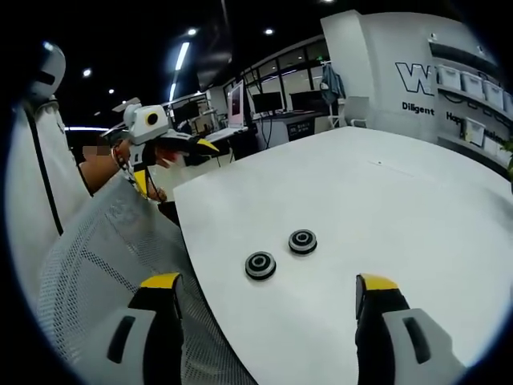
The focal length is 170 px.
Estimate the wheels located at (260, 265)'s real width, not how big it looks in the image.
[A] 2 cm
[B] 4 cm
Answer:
B
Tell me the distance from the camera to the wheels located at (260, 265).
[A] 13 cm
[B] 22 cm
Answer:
B
